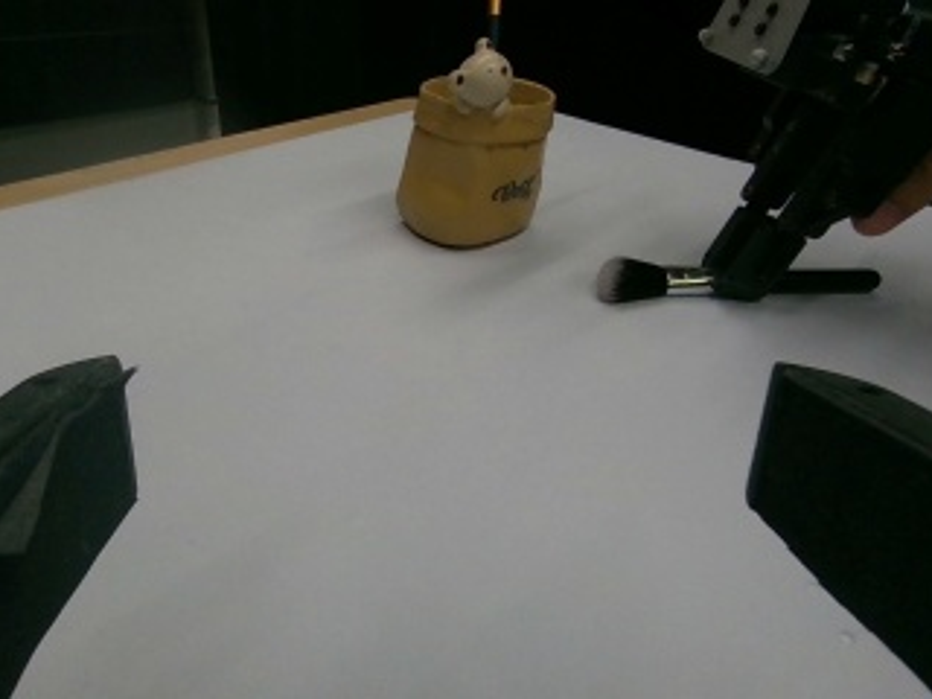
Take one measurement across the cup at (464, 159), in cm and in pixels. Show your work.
Actual size ≈ 7.5 cm
Endpoints: (408, 149), (539, 173)
Size in the image = √((539 − 408)² + (173 − 149)²) = 133 px
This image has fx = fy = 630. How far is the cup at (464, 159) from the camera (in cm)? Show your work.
Distance from the camera = focal length × actual size / size in the image = 630 × 7.5 / 133 = 35.5 cm
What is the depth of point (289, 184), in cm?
43.6
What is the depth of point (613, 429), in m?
0.243
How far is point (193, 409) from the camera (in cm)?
24.2
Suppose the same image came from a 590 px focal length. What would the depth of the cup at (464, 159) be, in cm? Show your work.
Distance from the camera = focal length × actual size / size in the image = 590 × 7.5 / 133 = 33.3 cm
